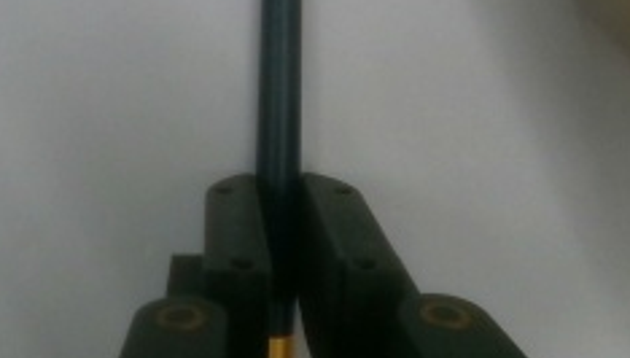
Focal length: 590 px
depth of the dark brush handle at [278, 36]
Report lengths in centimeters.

10.0

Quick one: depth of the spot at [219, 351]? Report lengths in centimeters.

6.1

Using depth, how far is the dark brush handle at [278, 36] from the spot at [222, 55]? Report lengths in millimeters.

11

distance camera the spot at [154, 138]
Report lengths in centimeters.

10.4

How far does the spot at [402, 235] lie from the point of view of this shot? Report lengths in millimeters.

115

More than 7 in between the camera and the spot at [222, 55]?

No.

